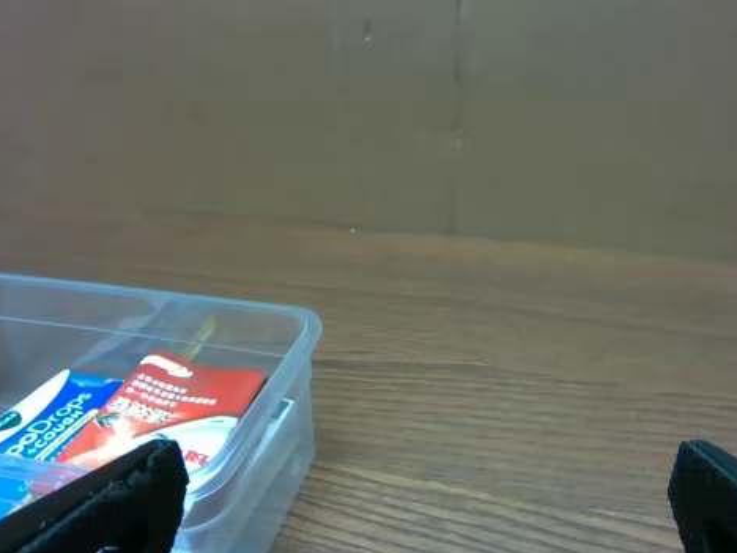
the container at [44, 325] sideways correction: left: 26.0 centimeters
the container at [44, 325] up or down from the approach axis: down
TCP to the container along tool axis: 23.1 centimeters
